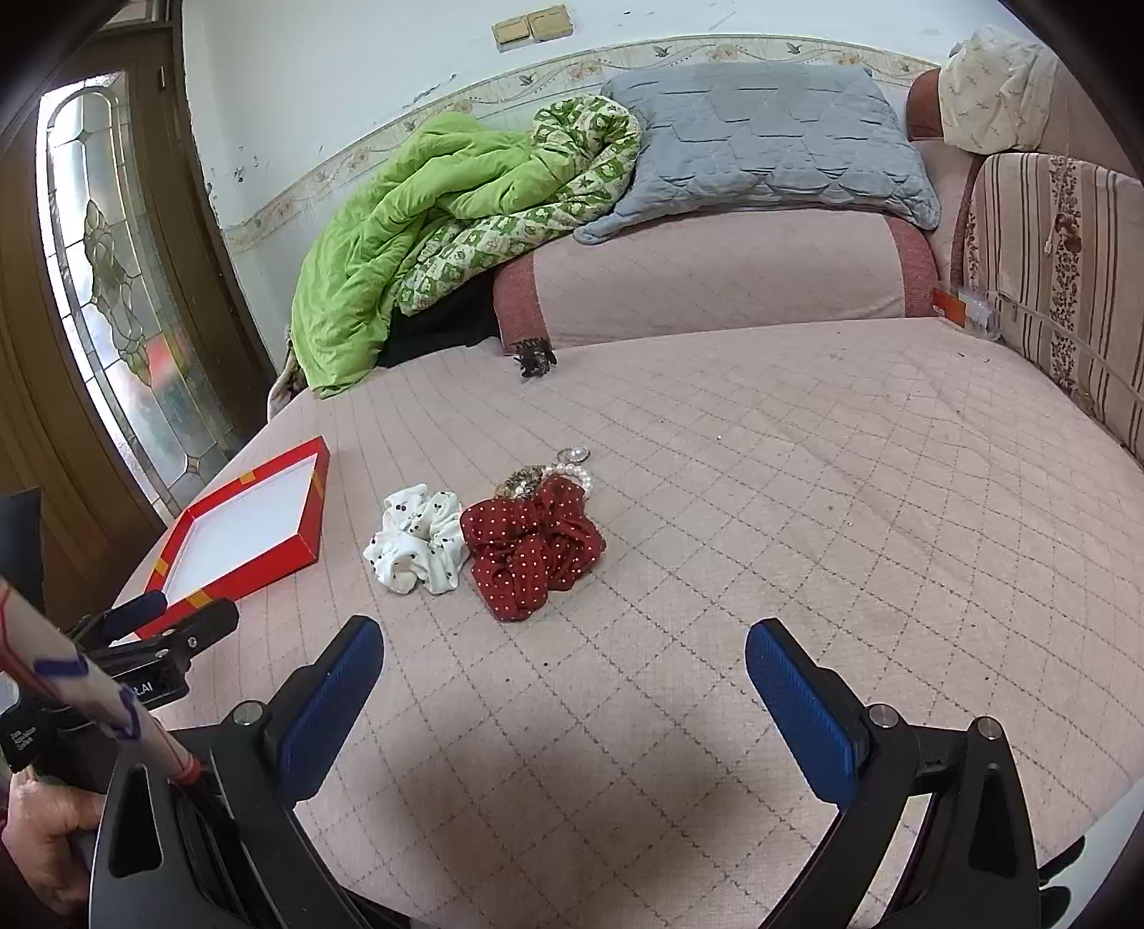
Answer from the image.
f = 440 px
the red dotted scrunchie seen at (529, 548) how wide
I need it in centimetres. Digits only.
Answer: 8.4
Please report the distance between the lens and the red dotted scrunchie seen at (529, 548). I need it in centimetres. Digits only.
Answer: 26.5
